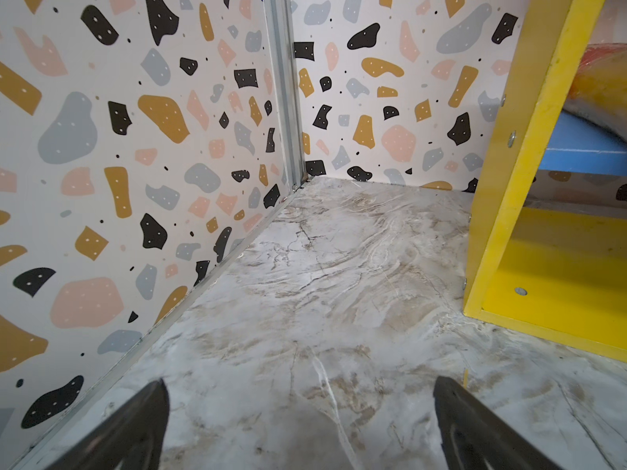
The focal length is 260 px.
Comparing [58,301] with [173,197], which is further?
[173,197]

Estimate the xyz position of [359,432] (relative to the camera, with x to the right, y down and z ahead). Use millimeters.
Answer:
(31, 124, 172)

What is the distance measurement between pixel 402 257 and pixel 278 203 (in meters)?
0.31

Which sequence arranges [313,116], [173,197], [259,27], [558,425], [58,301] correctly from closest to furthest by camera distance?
[558,425], [58,301], [173,197], [259,27], [313,116]

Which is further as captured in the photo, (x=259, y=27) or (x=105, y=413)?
(x=259, y=27)

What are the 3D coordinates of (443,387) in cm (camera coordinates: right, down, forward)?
(4.3, 4.8, 8.7)

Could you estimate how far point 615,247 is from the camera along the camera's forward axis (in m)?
0.29

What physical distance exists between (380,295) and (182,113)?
1.020 feet

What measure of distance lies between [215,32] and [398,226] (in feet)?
1.14

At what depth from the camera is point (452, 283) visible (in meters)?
0.28

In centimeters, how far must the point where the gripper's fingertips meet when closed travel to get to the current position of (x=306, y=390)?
12.0

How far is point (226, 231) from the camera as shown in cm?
42.4

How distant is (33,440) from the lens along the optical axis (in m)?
0.22

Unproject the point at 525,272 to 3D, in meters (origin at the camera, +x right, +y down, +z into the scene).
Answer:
(0.210, 0.035, 0.269)

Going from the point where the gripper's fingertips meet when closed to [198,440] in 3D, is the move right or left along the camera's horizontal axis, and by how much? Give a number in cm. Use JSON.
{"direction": "left", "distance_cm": 7.7}

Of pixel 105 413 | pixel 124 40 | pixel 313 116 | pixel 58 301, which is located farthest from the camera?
pixel 313 116

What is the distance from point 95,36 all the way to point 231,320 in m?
0.28

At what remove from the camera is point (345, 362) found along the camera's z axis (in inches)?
8.43

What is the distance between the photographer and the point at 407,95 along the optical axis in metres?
0.43

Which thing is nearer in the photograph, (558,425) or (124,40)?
(558,425)

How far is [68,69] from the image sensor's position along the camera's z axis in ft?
0.74

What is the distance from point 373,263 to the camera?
313 millimetres

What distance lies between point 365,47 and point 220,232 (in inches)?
13.80

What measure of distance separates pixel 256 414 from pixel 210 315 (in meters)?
0.12

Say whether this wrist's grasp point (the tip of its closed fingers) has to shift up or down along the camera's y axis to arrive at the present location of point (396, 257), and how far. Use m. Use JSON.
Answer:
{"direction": "up", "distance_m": 0.028}

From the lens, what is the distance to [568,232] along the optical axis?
0.31 meters

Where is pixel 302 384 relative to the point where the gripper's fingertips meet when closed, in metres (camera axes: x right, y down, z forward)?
(-0.004, 0.055, 0.110)
